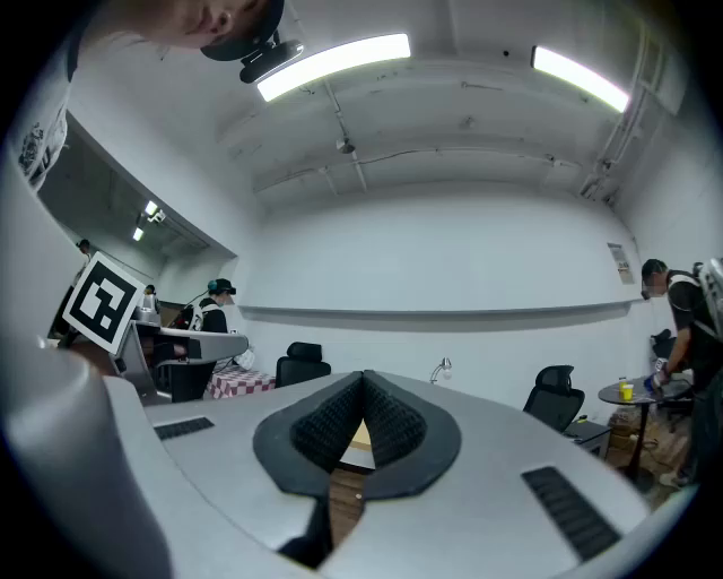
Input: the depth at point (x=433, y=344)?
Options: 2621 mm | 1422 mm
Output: 1422 mm
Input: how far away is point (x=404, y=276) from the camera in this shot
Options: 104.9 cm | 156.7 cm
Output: 156.7 cm
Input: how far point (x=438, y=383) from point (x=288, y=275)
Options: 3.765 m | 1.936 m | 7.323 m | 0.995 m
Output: 1.936 m
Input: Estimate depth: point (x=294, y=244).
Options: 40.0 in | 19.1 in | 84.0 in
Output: 84.0 in
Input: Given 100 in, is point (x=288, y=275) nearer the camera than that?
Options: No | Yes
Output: Yes
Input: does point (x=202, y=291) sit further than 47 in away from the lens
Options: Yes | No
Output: Yes
